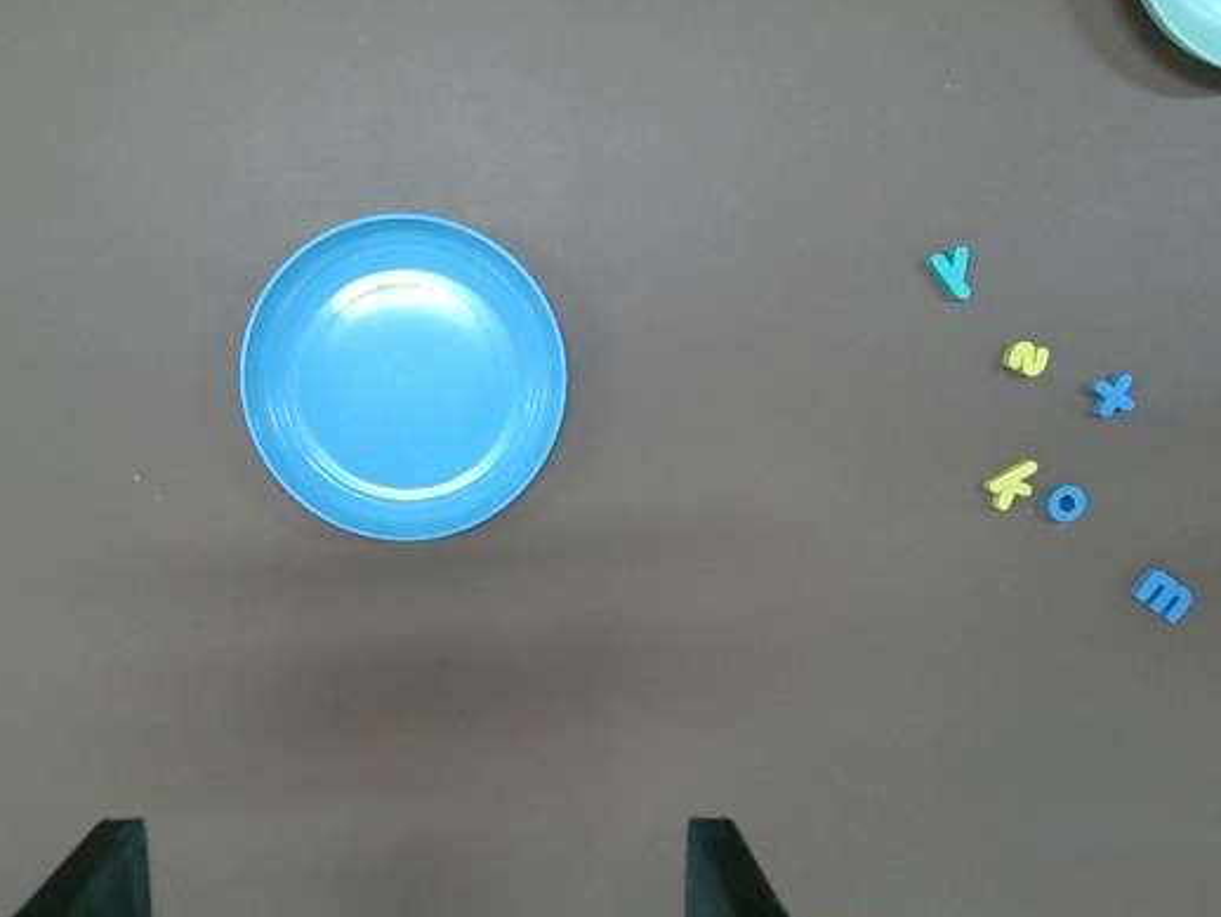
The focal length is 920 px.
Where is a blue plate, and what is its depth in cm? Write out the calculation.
Pixel: (401, 352)
Endpoints: (403, 215), (403, 541)
Apparent size = 541 − 215 = 326 px
Actual size ≈ 19.8 cm
Depth = focal length × actual size / apparent size = 920 × 19.8 / 326 = 55.9 cm
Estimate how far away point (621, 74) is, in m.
0.55
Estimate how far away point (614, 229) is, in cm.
56.6
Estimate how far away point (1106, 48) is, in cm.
55.3
